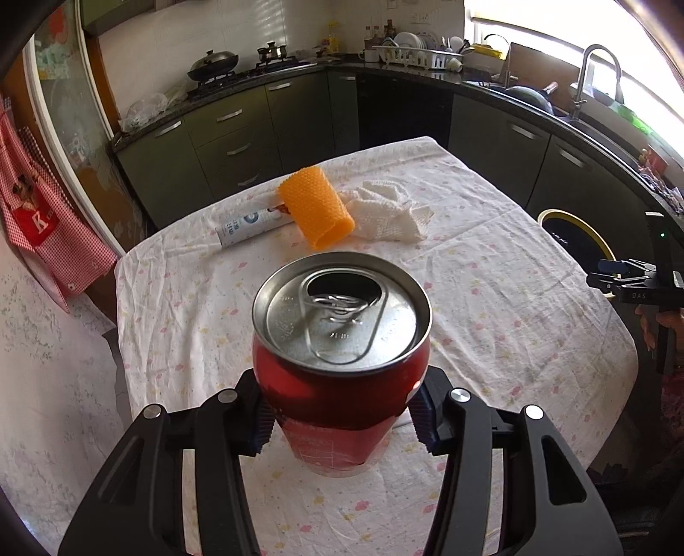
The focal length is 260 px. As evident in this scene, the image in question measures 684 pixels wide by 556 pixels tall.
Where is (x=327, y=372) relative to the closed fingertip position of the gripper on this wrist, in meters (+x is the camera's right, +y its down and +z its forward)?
(-0.003, -0.012, -0.067)

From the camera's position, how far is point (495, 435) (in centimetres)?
6.0

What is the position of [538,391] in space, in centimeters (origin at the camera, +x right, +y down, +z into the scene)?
(19.1, 10.4, 18.1)

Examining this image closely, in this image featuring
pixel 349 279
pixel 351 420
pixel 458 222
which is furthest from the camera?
pixel 458 222

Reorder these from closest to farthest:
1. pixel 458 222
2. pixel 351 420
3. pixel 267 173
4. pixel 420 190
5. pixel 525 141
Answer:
1. pixel 351 420
2. pixel 458 222
3. pixel 420 190
4. pixel 525 141
5. pixel 267 173

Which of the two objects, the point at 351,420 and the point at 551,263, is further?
the point at 551,263

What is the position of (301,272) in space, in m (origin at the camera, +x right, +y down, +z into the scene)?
(-0.013, -0.003, 0.093)

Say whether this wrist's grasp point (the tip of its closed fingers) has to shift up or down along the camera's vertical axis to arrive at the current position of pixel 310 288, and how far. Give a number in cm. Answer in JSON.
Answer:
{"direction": "up", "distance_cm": 3.3}

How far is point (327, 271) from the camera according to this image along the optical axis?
93 mm

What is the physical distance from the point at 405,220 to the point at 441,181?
0.150 meters

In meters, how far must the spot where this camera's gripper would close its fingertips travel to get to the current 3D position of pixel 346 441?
0.057

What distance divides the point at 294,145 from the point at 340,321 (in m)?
1.634

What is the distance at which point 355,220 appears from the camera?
0.303 metres

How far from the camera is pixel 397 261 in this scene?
0.289 m

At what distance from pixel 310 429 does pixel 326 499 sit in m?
0.146

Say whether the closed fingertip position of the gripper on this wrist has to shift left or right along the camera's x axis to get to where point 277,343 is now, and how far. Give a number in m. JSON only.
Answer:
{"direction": "left", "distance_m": 0.017}

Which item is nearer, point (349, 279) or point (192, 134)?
point (349, 279)

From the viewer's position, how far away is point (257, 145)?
1312 mm

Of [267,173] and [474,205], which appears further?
[267,173]

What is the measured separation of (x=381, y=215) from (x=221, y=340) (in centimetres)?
22.8

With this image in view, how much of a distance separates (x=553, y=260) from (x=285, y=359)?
373 millimetres

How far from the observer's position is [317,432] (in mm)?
74

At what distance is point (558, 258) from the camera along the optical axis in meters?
0.272

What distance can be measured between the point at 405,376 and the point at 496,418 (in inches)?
1.47

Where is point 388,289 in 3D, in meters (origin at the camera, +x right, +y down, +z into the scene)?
(0.016, 0.002, 0.086)

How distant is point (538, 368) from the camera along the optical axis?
0.194m

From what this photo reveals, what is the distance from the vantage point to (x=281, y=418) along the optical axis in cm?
7.9
